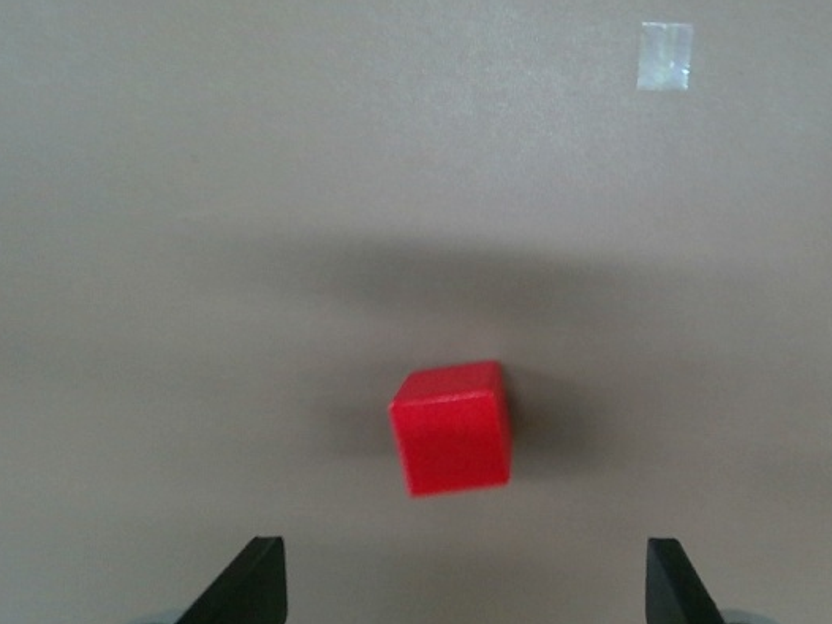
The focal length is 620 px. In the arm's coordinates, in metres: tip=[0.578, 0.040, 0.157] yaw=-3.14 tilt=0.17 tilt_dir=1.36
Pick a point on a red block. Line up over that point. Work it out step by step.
Red block: at (451, 429)
Where the gripper would land: (494, 380)
Error right in the image ≈ -0.019 m
Error up in the image ≈ -0.020 m
Image right, in the arm's axes = (cos(yaw), sin(yaw)) = (cos(-3.14), sin(-3.14)) = (-1.000, -0.002)
Image up, in the arm's axes = (-sin(yaw), cos(yaw)) = (0.002, -1.000)
Move = error right * image right + error up * image up = -0.019 * (-1.000, -0.002) + (-0.020) * (0.002, -1.000) = (0.019, 0.020) m
New position = tip + move = (0.578, 0.040) + (0.019, 0.020) = (0.597, 0.060) m
Length of the move = sqrt(0.019^2 + 0.020^2) = 0.028 m
Lined up before the move (within 0.02 m)? 0.028 >= 0.02, so no
